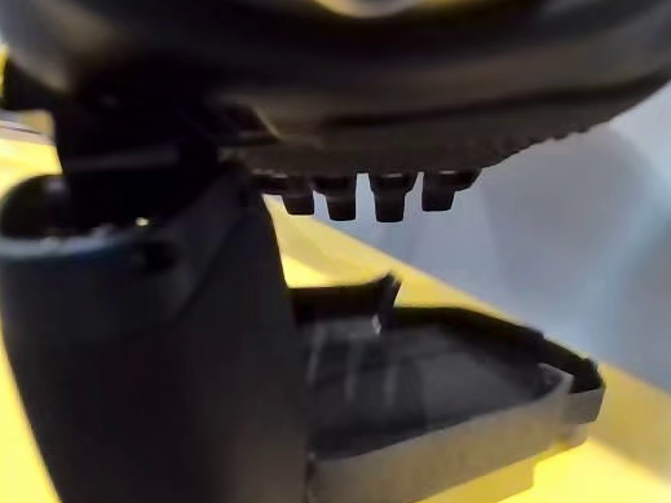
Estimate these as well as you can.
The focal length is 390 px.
Prompt: What's the range from the camera to the spot at pixel (x=98, y=123)? Answer in a sentence.
Response: The spot at pixel (x=98, y=123) appears at a camera distance of 5.4 cm.

Prompt: what is distance of the plastic housing at pixel (x=436, y=378) to the camera
Answer in a sentence.
Response: The scene depth at the plastic housing at pixel (x=436, y=378) is 19.1 cm.

Prompt: Distance between the spot at pixel (x=7, y=344) and the plastic housing at pixel (x=436, y=378) please
Answer in a sentence.
Response: A straight line from the spot at pixel (x=7, y=344) to the plastic housing at pixel (x=436, y=378) would be 17.3 cm long.

Prompt: For this image, determine the depth of the spot at pixel (x=7, y=344). Answer in a sentence.
Response: In camera coordinates, the spot at pixel (x=7, y=344) has a depth of 5.6 cm.

Prompt: At what distance from the camera does the spot at pixel (x=298, y=110) appear? Answer in a sentence.
Response: The spot at pixel (x=298, y=110) appears at a camera distance of 5.6 cm.

Prompt: what depth is the spot at pixel (x=7, y=206) at
Answer in a sentence.
Response: The spot at pixel (x=7, y=206) is at a depth of 5.6 cm.

Prompt: I need the actual distance from the spot at pixel (x=233, y=177) to the spot at pixel (x=298, y=110), not the on-screen one. Answer in a sentence.
Response: The real-world distance between the spot at pixel (x=233, y=177) and the spot at pixel (x=298, y=110) is approximately 1.4 cm.

